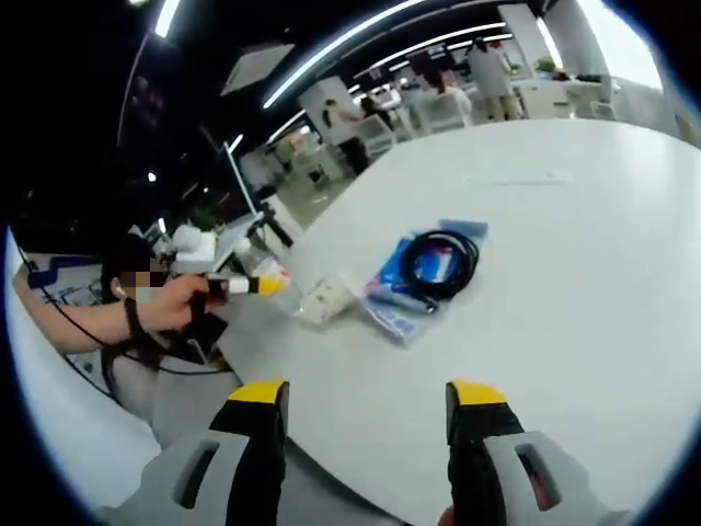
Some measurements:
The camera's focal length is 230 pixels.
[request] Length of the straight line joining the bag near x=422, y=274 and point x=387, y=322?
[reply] Approx. 8.4 cm
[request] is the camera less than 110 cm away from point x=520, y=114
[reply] No
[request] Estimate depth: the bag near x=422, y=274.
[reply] Approx. 31.3 cm
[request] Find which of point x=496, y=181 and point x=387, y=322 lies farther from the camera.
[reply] Point x=496, y=181
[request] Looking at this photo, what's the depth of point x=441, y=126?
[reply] Approx. 201.7 cm
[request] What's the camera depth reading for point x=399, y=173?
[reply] Approx. 72.0 cm
